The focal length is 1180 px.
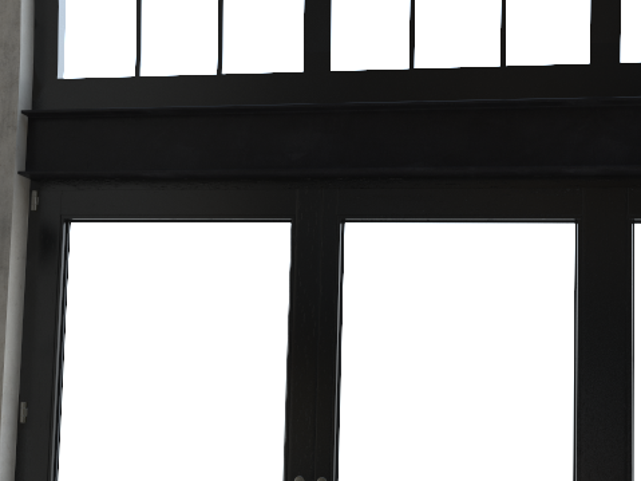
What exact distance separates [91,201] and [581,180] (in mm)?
1798

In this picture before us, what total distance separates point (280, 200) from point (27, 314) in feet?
3.51

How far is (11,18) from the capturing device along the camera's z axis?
14.6ft

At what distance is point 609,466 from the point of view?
13.2ft

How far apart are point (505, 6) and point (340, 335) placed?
4.31 ft

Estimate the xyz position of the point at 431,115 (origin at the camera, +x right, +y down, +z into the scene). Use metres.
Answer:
(0.39, -0.44, 4.24)

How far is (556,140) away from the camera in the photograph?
4153 millimetres

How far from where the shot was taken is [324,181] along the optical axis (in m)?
4.33

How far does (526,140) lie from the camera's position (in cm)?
417

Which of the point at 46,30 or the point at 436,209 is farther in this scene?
the point at 46,30

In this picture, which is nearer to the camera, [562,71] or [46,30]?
[562,71]

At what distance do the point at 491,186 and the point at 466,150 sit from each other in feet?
0.52

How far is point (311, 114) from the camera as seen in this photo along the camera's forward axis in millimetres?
4316

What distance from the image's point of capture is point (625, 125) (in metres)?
4.12

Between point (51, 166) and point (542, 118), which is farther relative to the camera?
point (51, 166)

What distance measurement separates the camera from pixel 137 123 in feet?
14.5

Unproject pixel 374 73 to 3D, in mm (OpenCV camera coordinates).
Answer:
(192, -606, 4325)

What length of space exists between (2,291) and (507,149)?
1.91 metres

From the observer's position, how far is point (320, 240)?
169 inches

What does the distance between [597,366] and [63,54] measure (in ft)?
7.63

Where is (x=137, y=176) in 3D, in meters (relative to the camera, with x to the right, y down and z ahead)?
(-0.69, -0.24, 4.41)
